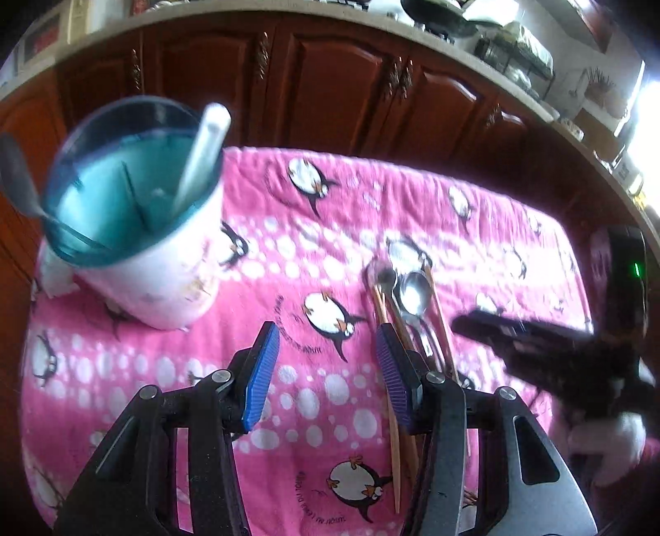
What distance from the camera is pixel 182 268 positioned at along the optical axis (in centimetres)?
12.1

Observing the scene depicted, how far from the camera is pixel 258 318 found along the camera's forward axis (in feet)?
0.646

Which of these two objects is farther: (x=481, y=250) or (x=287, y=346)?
(x=481, y=250)

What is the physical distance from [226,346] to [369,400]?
0.118 m

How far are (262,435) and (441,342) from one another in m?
0.176

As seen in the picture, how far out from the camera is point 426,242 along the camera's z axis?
0.898 ft

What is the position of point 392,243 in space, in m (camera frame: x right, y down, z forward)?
(0.071, -0.029, 0.265)

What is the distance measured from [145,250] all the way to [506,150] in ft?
4.170

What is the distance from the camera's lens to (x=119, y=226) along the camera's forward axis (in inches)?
5.24

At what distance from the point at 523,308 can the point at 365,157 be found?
2.541ft

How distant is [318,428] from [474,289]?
8.99 inches

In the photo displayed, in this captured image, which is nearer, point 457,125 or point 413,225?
point 413,225

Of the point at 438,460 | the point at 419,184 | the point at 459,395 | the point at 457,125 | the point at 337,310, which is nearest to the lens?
the point at 438,460

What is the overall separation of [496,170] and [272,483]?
4.304 feet

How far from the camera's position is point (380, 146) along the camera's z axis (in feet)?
2.734

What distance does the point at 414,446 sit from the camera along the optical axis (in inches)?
6.10

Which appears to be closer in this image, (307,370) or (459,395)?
(459,395)

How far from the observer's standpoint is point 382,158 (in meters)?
0.880

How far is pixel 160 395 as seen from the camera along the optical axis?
0.212ft

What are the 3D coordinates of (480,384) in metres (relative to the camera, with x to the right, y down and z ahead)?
(0.150, 0.112, 0.196)

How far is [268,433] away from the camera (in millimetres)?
146

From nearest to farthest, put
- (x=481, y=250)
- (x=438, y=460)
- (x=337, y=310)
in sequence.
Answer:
(x=438, y=460) < (x=337, y=310) < (x=481, y=250)

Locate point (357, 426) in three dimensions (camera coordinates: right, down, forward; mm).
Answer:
(23, 115, 162)
